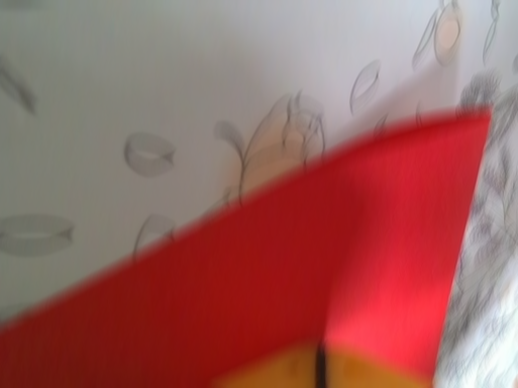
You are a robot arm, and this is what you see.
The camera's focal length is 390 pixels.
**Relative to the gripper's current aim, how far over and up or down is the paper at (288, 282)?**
Left by 0.6 cm, then up by 2.9 cm

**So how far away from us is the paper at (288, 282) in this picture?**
~7.4 cm

